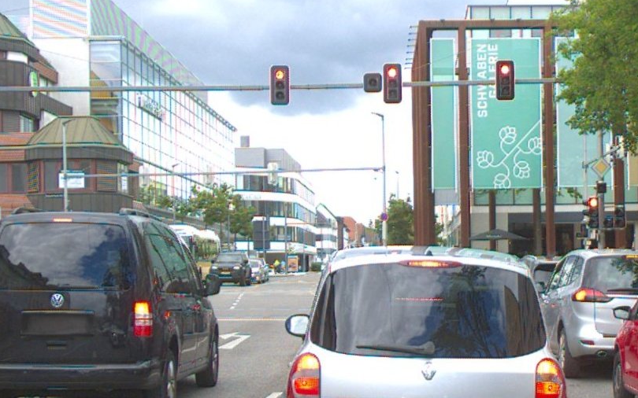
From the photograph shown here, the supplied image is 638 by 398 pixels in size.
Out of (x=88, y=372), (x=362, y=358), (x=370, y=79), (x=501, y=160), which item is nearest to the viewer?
(x=362, y=358)

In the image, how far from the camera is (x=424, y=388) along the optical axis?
6.62 metres

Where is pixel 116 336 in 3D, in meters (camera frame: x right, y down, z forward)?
(-1.73, 1.13, 11.10)

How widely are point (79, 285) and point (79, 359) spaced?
2208mm

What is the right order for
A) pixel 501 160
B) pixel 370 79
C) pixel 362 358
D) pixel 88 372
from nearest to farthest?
pixel 362 358 < pixel 88 372 < pixel 370 79 < pixel 501 160

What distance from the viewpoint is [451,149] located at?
6478 cm

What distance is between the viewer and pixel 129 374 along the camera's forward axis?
11.0 m

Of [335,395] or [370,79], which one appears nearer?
[335,395]

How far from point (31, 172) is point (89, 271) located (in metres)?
63.0

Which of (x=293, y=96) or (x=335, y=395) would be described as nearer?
(x=335, y=395)

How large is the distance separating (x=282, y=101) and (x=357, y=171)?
101 feet

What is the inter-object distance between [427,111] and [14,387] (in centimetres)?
5463

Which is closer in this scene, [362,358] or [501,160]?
[362,358]

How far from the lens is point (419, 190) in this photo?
7048cm

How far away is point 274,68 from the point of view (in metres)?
34.9

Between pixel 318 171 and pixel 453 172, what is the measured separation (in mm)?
6895

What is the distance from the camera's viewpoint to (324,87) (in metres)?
35.1

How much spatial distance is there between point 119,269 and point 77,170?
2499 inches

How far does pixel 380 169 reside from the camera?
65284 mm

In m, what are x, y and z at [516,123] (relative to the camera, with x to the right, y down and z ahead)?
(10.07, -3.66, 64.62)

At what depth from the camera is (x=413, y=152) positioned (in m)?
78.6

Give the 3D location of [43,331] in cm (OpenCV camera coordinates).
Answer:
(-235, 109, 1112)

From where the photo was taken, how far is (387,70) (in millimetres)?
34747
